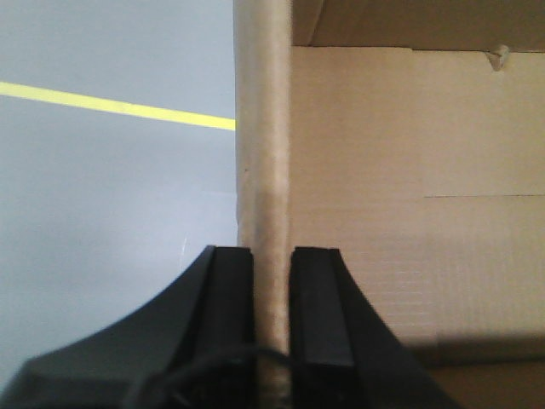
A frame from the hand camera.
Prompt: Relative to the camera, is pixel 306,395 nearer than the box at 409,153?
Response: Yep

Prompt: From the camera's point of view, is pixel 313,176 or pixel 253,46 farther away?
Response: Pixel 313,176

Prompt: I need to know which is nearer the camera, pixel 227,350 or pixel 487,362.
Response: Pixel 227,350

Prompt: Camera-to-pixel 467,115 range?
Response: Approximately 34cm

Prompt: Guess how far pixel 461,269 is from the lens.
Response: Approximately 31cm

